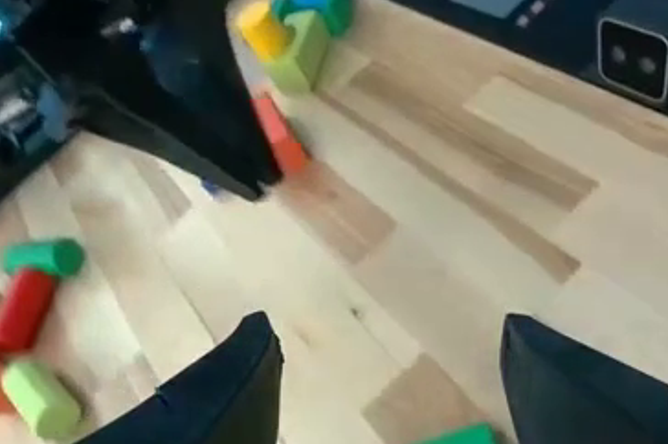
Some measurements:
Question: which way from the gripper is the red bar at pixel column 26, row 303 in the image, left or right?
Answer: left

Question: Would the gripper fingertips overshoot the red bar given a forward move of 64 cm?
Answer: yep

